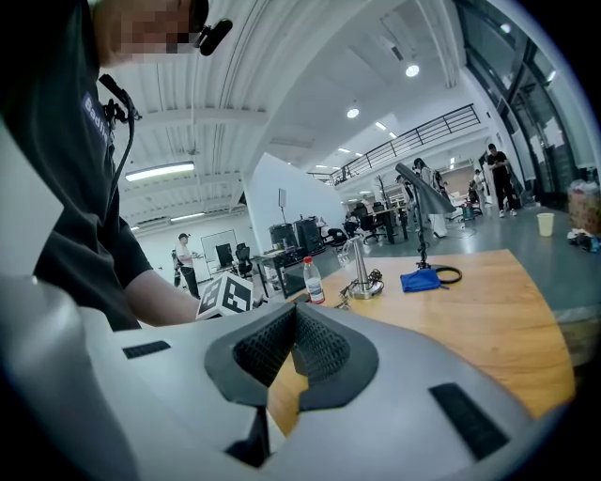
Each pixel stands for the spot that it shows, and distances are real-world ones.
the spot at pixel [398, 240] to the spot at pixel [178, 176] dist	5.325 m.
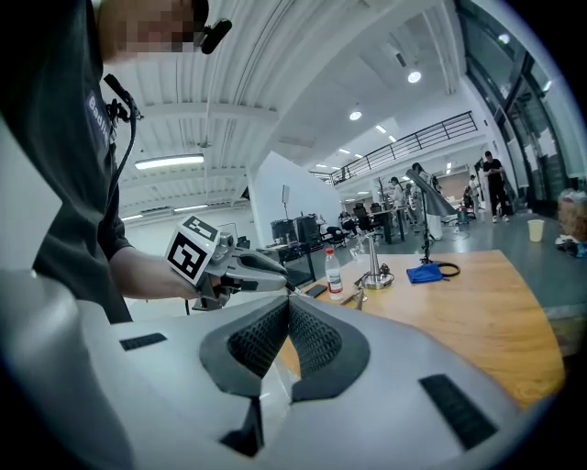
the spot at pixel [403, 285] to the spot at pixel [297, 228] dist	3.499 m.
